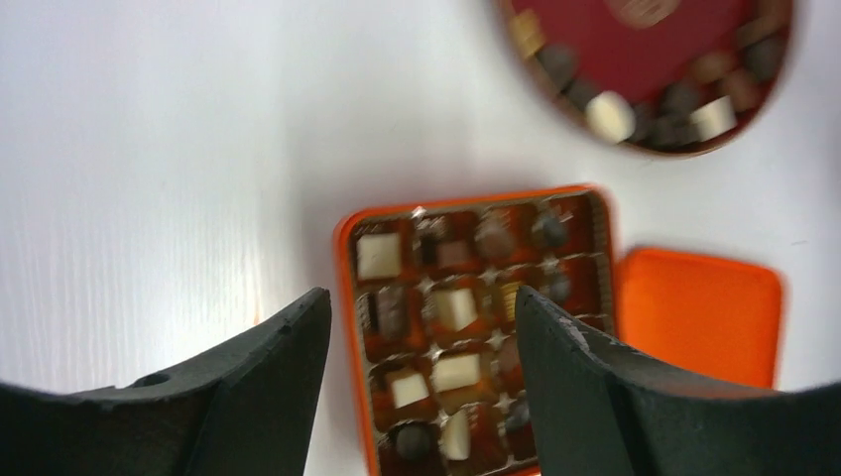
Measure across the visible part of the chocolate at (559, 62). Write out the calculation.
True span ≈ 3.0 cm
Edges: (548, 45), (570, 80)
Apparent span = √((570 − 548)² + (80 − 45)²) = 41 px
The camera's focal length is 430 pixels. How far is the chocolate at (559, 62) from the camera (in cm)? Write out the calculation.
Distance = focal length × true span ÷ apparent span = 430 × 3.0 ÷ 41 = 31.5 cm
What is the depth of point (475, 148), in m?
0.317
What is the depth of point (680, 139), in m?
0.348
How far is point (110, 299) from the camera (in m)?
0.253
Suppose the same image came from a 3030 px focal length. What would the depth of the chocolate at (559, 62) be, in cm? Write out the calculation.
Distance = focal length × true span ÷ apparent span = 3030 × 3.0 ÷ 41 = 221.7 cm
